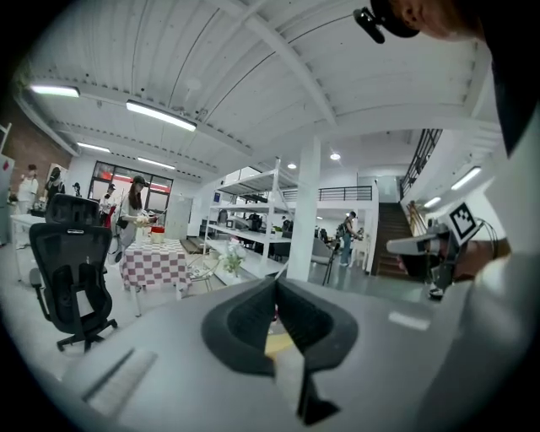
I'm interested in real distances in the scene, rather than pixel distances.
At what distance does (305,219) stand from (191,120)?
104.03 inches

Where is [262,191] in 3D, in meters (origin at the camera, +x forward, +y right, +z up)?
(2.558, -0.222, 0.484)

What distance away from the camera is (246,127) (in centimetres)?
207.8

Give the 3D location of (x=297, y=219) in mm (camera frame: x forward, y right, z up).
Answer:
(1726, 327, -70)

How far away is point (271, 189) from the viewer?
93.36 inches

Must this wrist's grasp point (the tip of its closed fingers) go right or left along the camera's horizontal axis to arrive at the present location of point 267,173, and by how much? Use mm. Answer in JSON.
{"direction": "left", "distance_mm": 94}

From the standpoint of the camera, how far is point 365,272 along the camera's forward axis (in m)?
2.536

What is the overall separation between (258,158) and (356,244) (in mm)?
3460

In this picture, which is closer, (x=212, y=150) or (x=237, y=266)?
(x=237, y=266)

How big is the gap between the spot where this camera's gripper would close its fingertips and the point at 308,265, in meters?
1.791

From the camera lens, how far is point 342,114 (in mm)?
1450

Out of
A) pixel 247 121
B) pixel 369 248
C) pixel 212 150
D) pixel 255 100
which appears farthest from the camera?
pixel 212 150

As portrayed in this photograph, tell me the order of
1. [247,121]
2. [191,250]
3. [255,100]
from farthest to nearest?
[191,250] → [247,121] → [255,100]

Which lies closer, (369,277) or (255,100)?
(255,100)

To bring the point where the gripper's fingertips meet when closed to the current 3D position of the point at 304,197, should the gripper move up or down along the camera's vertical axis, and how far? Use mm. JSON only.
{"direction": "up", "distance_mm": 299}

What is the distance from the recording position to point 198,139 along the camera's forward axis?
247.6 cm

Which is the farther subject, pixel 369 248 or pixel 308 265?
pixel 369 248

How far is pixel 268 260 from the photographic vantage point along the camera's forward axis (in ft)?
6.710

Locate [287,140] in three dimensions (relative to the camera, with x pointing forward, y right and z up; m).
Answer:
(2.104, 0.246, 1.349)

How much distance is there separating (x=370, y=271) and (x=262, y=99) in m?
3.938

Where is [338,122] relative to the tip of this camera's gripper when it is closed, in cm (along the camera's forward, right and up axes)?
(138.2, 93.9, 139.7)

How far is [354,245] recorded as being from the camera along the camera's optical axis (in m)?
3.246

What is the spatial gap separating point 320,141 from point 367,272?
10.036ft

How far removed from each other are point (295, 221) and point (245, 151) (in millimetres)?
2035

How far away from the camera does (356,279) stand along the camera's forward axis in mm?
2189

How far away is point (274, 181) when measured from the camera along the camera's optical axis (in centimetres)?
148.0

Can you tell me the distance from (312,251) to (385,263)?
2.465m
